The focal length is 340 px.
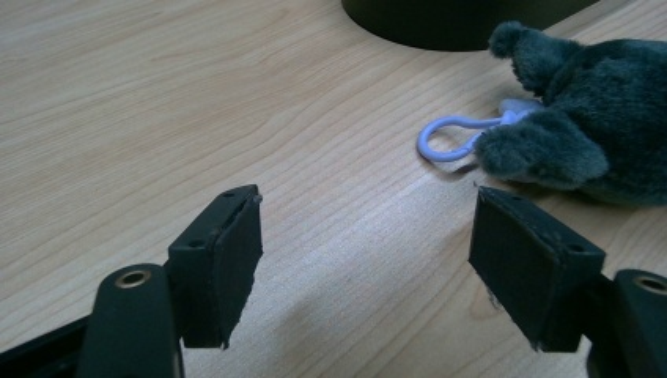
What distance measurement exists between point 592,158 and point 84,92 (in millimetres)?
254

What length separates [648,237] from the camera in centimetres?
13.0

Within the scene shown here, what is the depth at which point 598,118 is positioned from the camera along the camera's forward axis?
4.51 inches

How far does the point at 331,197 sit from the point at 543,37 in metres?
0.12

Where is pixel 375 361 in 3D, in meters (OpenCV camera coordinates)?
(0.013, 0.056, 0.111)

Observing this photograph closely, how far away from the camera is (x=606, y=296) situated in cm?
6.3

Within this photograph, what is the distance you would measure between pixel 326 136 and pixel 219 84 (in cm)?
7.7

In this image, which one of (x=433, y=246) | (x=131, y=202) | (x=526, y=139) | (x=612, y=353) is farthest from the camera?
(x=131, y=202)

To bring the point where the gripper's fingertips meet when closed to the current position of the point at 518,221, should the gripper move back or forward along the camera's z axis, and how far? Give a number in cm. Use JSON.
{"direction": "back", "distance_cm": 3.6}

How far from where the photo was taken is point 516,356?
4.30 inches

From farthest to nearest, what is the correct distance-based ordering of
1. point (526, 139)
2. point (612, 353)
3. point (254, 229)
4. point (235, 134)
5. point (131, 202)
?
point (235, 134) > point (131, 202) > point (526, 139) > point (254, 229) > point (612, 353)

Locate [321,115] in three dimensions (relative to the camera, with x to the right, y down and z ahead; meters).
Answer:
(-0.006, -0.038, 0.179)

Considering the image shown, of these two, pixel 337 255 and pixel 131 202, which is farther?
pixel 131 202

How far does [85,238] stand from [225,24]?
0.17 meters

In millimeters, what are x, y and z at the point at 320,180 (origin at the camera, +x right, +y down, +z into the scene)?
(-6, -4, 155)

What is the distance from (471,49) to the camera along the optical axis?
20.3 centimetres

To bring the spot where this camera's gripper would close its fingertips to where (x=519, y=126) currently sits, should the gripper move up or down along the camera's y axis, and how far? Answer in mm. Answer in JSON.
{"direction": "up", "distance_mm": 29}

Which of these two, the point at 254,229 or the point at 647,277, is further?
the point at 254,229

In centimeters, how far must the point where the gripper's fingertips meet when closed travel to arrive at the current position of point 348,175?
4.4

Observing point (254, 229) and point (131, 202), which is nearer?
point (254, 229)

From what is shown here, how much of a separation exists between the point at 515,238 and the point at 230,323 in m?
0.07

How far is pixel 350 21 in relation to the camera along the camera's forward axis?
0.756 feet

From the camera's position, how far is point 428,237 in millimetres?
135

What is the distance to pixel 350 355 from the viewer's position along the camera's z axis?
0.369 ft

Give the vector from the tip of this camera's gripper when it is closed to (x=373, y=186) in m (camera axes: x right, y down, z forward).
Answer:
(0.008, -0.009, 0.037)

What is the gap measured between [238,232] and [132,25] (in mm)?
239

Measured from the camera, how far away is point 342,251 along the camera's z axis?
13.4 cm
